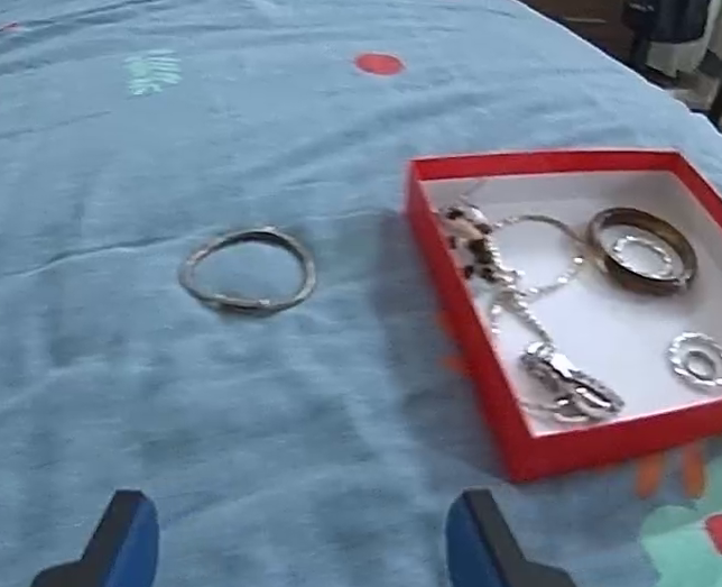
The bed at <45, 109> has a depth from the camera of 49.8 cm.
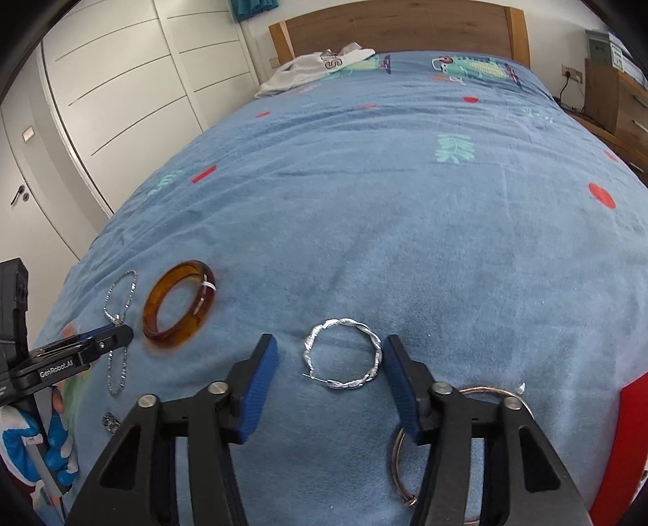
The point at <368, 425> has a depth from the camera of 9.3 cm.
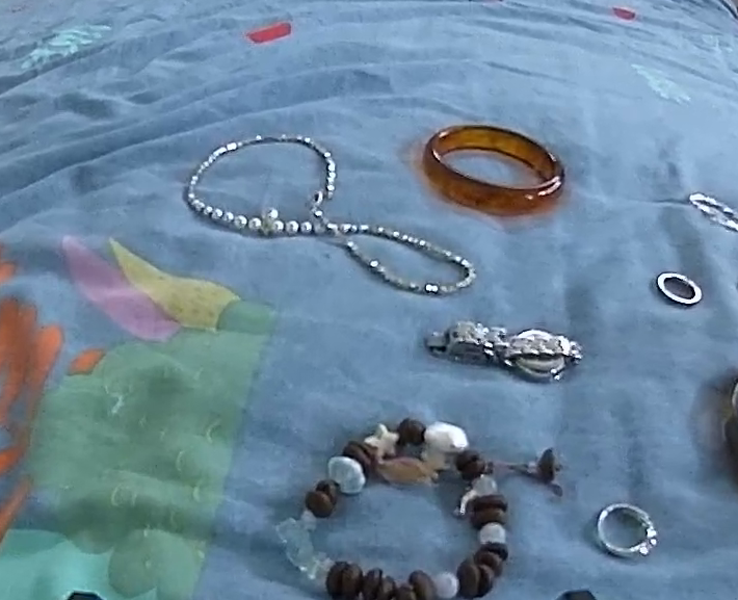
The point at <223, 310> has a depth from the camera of 23.6 cm.
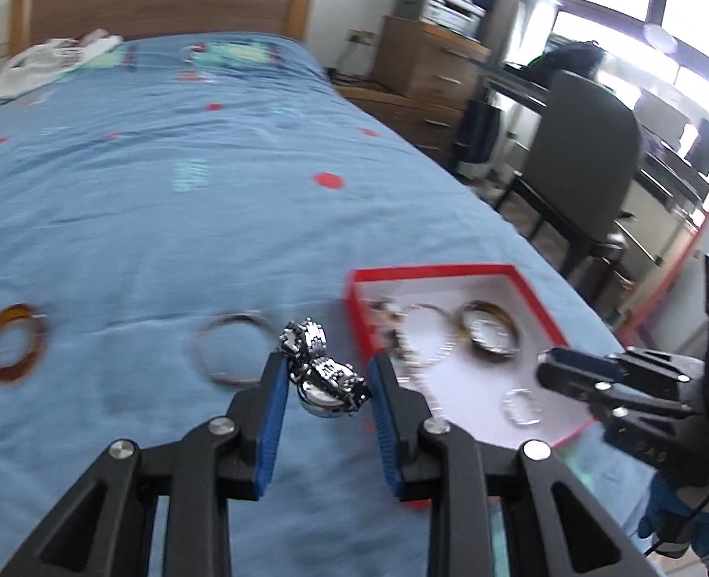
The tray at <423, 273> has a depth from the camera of 33.0 cm.
